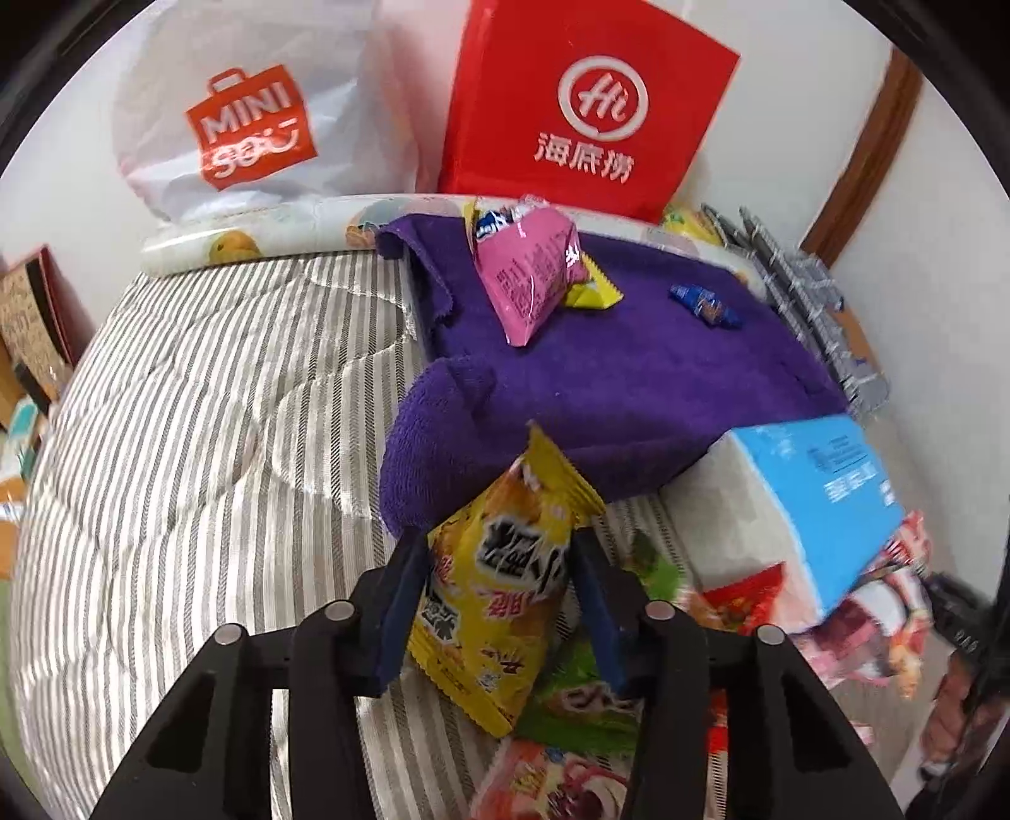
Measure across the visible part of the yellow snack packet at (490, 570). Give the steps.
True size ≈ 4.1 cm
Opposite edges: (429, 546), (561, 598)
Size in pixels = √((561 − 429)² + (598 − 546)²) = 142 px
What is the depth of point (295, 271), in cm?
23.2
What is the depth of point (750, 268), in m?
0.367
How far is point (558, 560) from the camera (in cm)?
10.3
